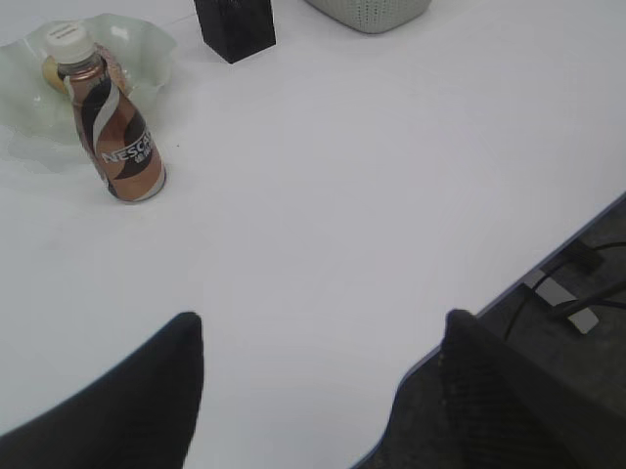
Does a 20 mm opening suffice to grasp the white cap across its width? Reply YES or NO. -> NO
